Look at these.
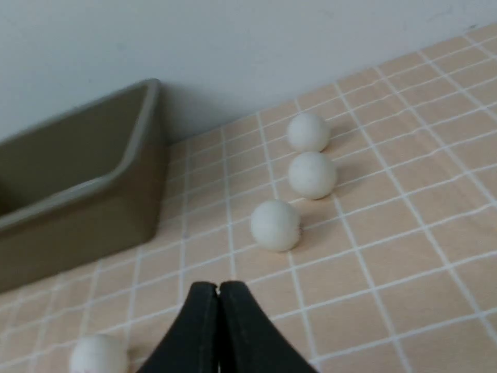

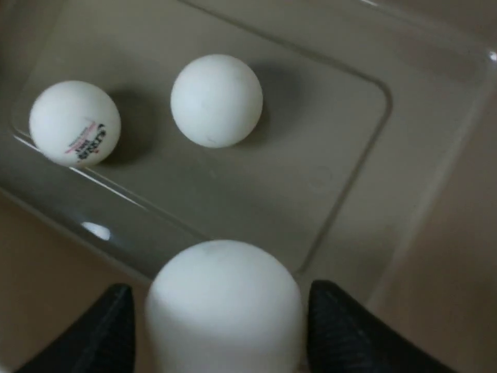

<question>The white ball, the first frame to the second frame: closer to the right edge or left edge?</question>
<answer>left edge</answer>
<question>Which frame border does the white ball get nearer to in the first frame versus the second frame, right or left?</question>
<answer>right</answer>
